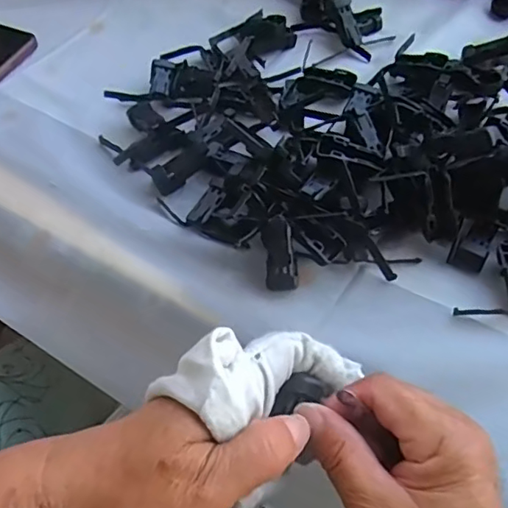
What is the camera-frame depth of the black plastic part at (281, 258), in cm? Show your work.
Edge pixels: (275, 217), (284, 291)
Actual size parallel to the image plane ≈ 4.8 cm
Size in pixels = sqrt((284 - 275)^2 + (291 - 217)^2) = 75 px
Focal length ≈ 560 px
Distance = focal length * actual size / size in pixels = 560 * 4.8 / 75 = 35.8 cm
